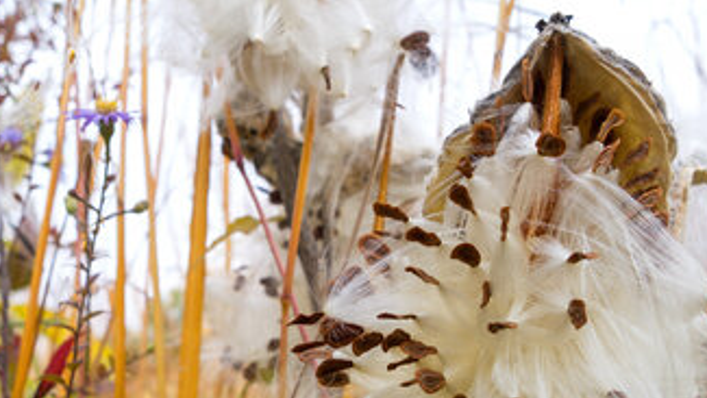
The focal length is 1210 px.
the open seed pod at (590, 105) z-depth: 27.7 cm
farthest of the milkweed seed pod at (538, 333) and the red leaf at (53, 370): the red leaf
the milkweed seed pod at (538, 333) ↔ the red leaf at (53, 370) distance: 17.8 cm
